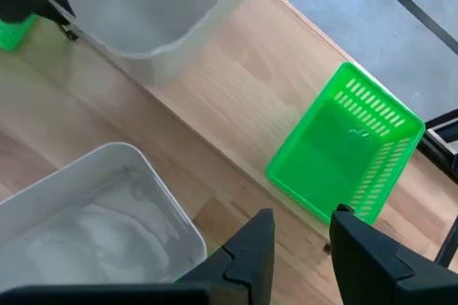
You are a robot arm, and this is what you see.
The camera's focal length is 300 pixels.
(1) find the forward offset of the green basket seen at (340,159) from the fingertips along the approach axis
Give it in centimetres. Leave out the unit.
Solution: 25.5
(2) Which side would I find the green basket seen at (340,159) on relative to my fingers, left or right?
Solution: right
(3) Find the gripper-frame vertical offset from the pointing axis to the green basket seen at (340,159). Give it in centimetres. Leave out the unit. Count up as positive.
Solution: -6.3
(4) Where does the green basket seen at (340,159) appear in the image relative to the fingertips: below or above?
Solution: above
